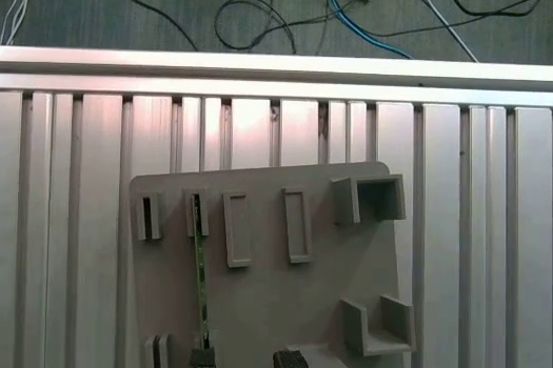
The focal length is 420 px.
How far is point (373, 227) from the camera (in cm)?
33.1
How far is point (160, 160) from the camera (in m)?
0.335
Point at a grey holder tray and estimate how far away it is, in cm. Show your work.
Position in the image: (300, 240)
Edge pixels: (140, 316), (397, 295)
Apparent size = sqrt((397 - 140)^2 + (316 - 295)^2) = 258 px
Physical size: about 20.3 cm
Distance = focal length * physical size / apparent size = 420 * 20.3 / 258 = 33.0 cm
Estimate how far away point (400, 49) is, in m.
1.209
